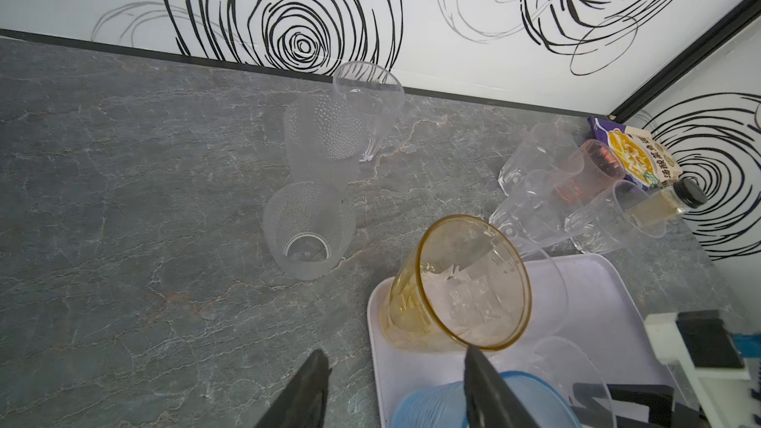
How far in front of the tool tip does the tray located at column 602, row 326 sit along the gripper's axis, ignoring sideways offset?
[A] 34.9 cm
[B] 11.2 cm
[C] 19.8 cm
[C] 19.8 cm
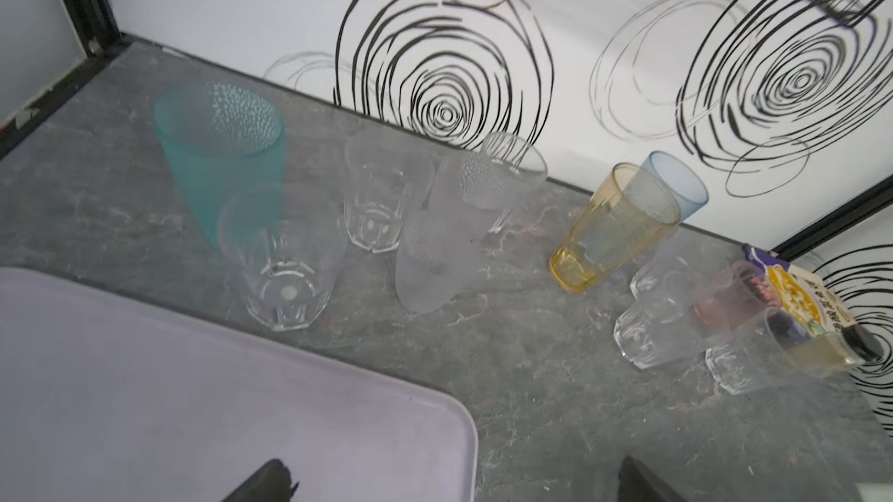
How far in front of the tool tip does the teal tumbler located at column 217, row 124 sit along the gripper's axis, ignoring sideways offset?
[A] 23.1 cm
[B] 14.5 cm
[A] 23.1 cm
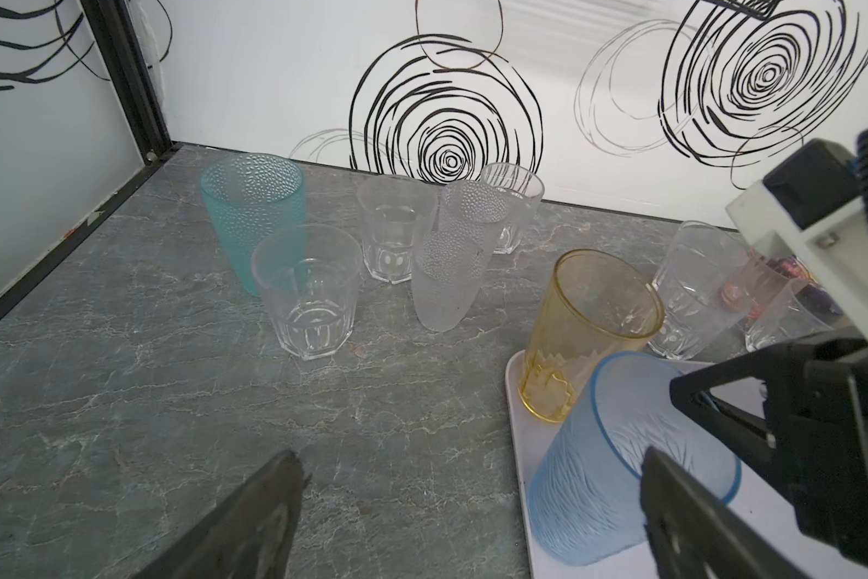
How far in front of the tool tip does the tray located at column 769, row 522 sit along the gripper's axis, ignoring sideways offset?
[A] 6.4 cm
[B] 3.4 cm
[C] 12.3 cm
[C] 12.3 cm
